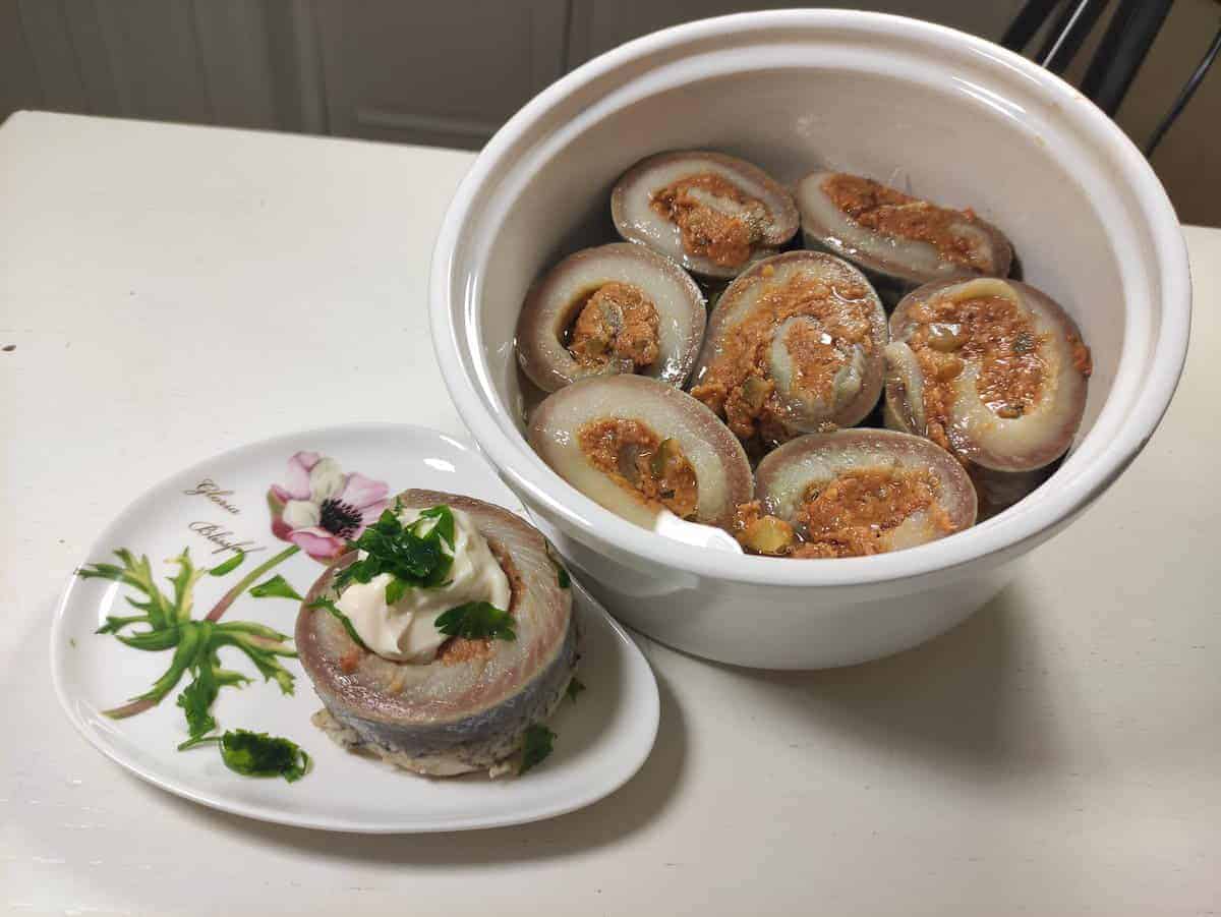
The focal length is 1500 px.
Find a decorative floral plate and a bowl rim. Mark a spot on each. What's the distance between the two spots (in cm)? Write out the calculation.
Decorative floral plate: pixel (251, 668), depth ≈ 44.2 cm
Bowl rim: pixel (874, 566), depth ≈ 37.3 cm
Offset across the image ≈ 17.5 cm
Depth offset = 44.2 - 37.3 = 6.9 cm
Straight-line distance = sqrt(offset across the image^2 + depth offset^2) = sqrt(17.5^2 + 6.9^2) = 18.8 cm
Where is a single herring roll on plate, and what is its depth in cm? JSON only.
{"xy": [441, 637], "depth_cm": 41.1}
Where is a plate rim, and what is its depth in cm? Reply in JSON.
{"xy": [332, 820], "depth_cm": 40.6}
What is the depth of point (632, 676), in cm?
44.0
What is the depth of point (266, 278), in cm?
56.8
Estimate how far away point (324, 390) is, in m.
0.533
